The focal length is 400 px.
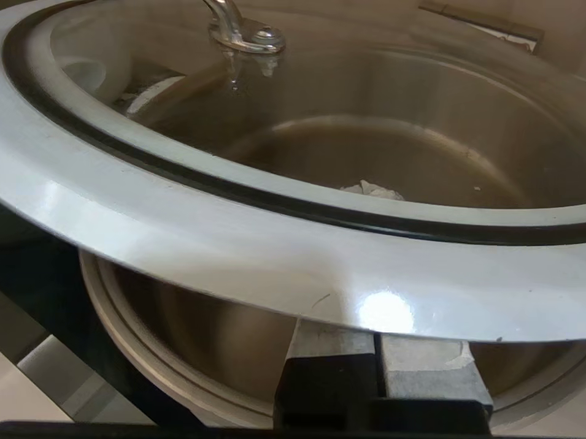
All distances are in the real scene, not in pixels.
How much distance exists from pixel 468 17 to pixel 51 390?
467mm

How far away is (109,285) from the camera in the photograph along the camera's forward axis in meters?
0.176

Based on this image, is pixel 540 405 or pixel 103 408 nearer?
pixel 540 405

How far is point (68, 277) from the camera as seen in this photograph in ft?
1.175

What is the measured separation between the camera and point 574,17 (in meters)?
0.315

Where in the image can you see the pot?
[194, 330]

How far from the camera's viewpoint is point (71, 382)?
0.947 feet

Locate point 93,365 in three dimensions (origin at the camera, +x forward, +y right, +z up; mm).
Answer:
(297, -142, -105)

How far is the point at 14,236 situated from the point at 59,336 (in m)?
0.136

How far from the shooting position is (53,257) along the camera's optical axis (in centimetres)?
37.4

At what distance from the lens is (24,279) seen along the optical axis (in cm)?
35.9

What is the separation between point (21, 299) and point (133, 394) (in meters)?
0.141

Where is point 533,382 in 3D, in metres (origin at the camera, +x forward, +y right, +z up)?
(0.149, 0.097, -0.066)

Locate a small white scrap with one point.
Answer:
[372, 189]

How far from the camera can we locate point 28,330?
321 millimetres

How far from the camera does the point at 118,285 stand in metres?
0.176

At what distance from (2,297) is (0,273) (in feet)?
0.099
